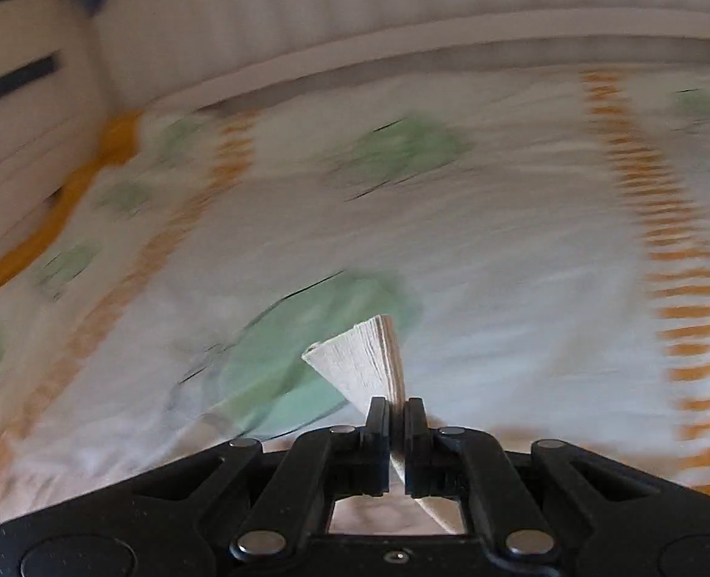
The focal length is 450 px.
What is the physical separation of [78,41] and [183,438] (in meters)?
1.289

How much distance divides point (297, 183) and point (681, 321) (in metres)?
0.708

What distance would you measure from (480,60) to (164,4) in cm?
87.0

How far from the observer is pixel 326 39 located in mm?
1006

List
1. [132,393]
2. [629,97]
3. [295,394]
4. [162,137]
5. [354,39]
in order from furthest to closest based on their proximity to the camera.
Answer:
[162,137] → [354,39] → [629,97] → [132,393] → [295,394]

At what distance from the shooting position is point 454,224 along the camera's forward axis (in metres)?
0.598

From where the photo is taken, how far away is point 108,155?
1129 millimetres

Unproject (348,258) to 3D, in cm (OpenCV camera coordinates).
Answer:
(-0.8, -4.0, 61.3)

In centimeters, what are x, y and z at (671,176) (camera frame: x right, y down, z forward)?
(47.8, -17.8, 55.7)

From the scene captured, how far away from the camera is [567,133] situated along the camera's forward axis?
2.419ft

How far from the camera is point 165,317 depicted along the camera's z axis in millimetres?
628

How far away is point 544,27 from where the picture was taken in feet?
2.708

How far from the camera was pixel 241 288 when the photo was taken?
634 millimetres

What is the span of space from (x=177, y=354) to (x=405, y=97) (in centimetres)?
68.8

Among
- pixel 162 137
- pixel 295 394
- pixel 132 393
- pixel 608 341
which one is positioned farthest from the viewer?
pixel 162 137

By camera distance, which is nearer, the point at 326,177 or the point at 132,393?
the point at 132,393

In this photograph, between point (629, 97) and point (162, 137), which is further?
point (162, 137)

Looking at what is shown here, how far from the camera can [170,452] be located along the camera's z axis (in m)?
0.417

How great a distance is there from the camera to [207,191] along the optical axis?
96.4 cm

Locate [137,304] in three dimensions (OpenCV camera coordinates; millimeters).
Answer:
(-357, 24, 682)

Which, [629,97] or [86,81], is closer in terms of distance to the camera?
[629,97]

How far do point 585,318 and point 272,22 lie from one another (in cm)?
102.8

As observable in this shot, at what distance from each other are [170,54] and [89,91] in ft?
0.978
